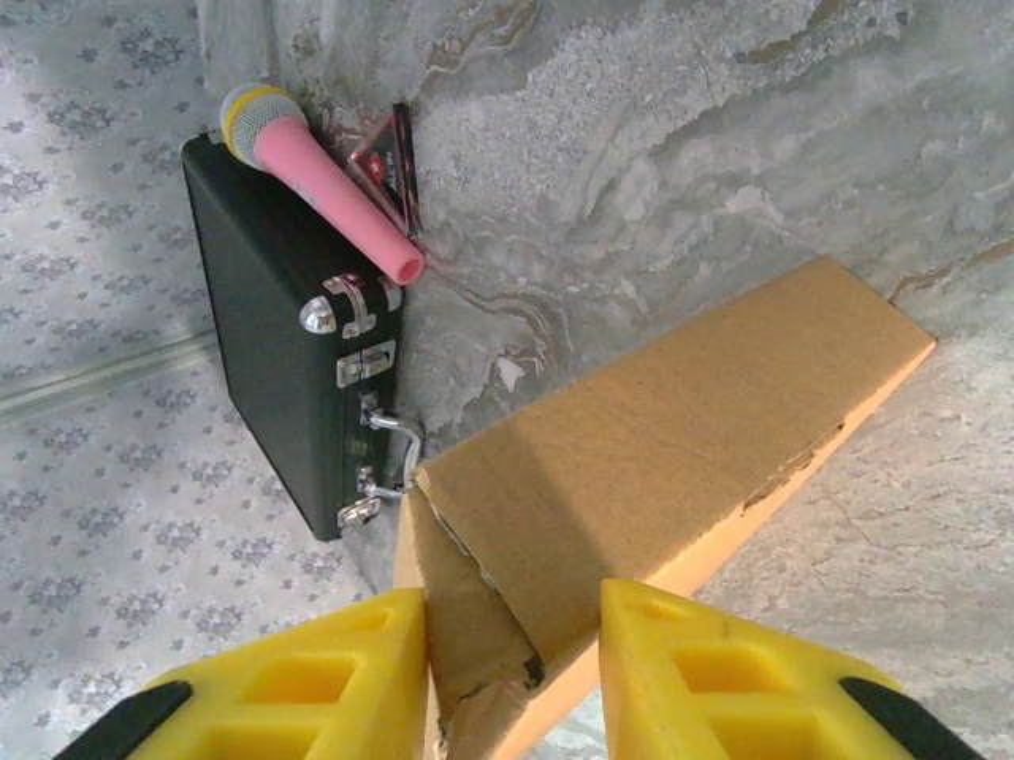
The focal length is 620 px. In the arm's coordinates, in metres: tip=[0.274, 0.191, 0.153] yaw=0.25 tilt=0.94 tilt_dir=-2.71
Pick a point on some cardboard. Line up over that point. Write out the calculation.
Cardboard: at (642, 471)
Where the gripper would land: (545, 595)
Gap right in the image ≈ -0.006 m (measured parallel to the ground, though from here the point appears right of the landing spot)
Gap up in the image ≈ 0.005 m
Image right, in the arm's axes = (cos(yaw), sin(yaw)) = (cos(0.25), sin(0.25)) = (0.969, 0.247)
Image up, in the arm's axes = (-sin(yaw), cos(yaw)) = (-0.247, 0.969)
Move = gap right * image right + gap up * image up = -0.006 * (0.969, 0.247) + 0.005 * (-0.247, 0.969) = (-0.007, 0.003) m
New position = tip + move = (0.274, 0.191) + (-0.007, 0.003) = (0.267, 0.194) m
Distance to move = sqrt((-0.007)^2 + 0.003^2) = 0.008 m
Lined up before the move (within 0.02 m)? 0.008 < 0.02, so yes
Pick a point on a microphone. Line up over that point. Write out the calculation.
Microphone: at (265, 130)
Where the gripper would land: (545, 595)
Gap right in the image ≈ -0.356 m
Gap up in the image ≈ 0.005 m
Image right, in the arm's axes = (cos(yaw), sin(yaw)) = (cos(0.25), sin(0.25)) = (0.969, 0.247)
Image up, in the arm's axes = (-sin(yaw), cos(yaw)) = (-0.247, 0.969)
Move = gap right * image right + gap up * image up = -0.356 * (0.969, 0.247) + 0.005 * (-0.247, 0.969) = (-0.346, -0.083) m
New position = tip + move = (0.274, 0.191) + (-0.346, -0.083) = (-0.072, 0.108) m
Distance to move = sqrt((-0.346)^2 + (-0.083)^2) = 0.356 m
Lined up before the move (within 0.02 m)? 0.356 >= 0.02, so no
